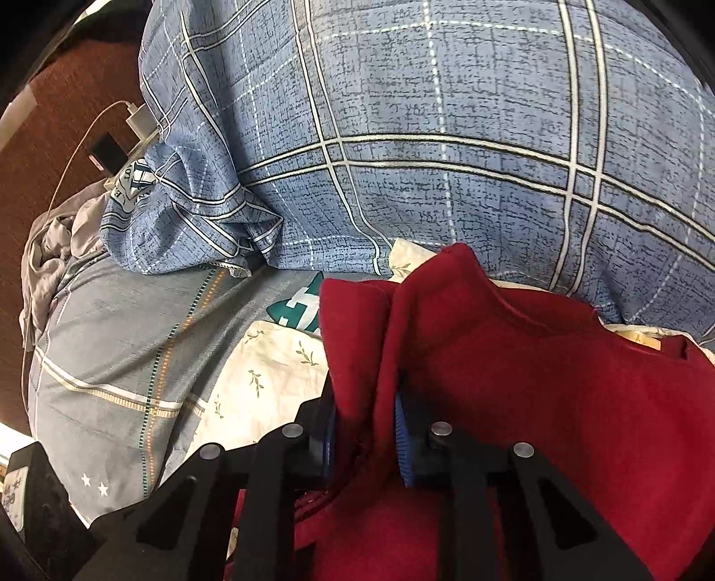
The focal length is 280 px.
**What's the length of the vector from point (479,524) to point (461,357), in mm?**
About 86 millimeters

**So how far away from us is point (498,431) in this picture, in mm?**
About 98 millimeters

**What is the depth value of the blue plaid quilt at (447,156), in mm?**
About 124 millimeters

